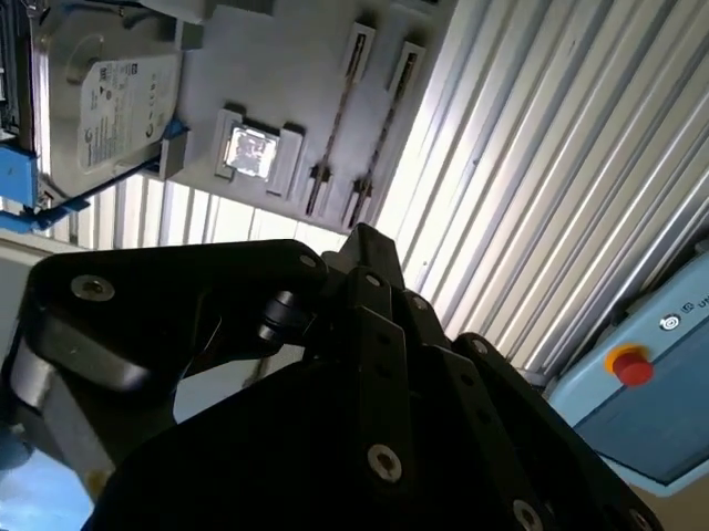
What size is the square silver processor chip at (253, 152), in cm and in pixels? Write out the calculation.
True span ≈ 3.7 cm
Opposite edges: (228, 144), (274, 159)
Span in pixels = √((274 - 228)² + (159 - 144)²) = 48 px
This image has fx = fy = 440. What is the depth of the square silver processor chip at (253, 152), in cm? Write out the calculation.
Depth = focal length · true span / span in pixels = 440 · 3.7 / 48 = 33.9 cm
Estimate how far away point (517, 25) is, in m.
0.305
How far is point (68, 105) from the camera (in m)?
0.210
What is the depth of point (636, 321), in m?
0.375
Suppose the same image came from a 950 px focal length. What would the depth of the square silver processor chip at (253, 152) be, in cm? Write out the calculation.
Depth = focal length · true span / span in pixels = 950 · 3.7 / 48 = 73.2 cm
